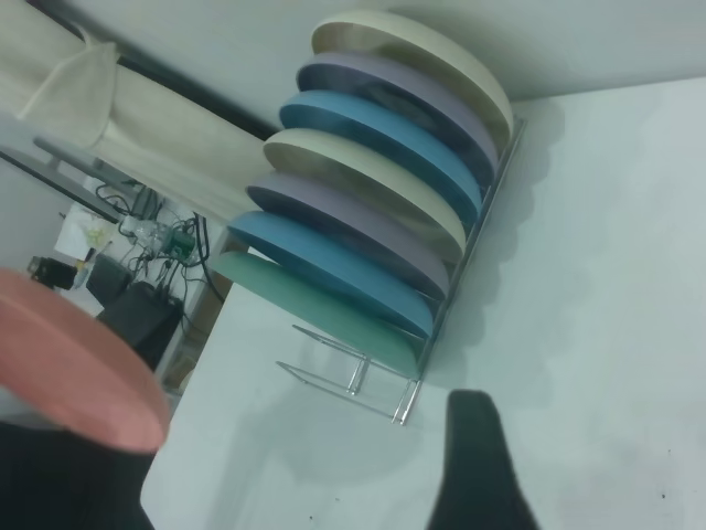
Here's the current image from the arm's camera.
Depth to point [239, 292], please. A rough figure will do. Say it as you would aloud.
=> one hundred centimetres
From point [405, 490], how far is point [41, 159]? A rough figure will do. Say it as you would aloud.
=> one hundred ninety-three centimetres
does the camera sit more than 120 centimetres from point [41, 159]
=> yes
Give the depth of point [464, 478] relative to the camera. A rough figure will do. Say it as you would aloud.
=> nine centimetres
What distance separates point [501, 403] from point [239, 292]? A rough figure will do. Say it as you would aloud.
=> fifty-six centimetres
the depth at point [405, 490]? A rough figure will do. Say it as you would aloud.
=> fifty-six centimetres
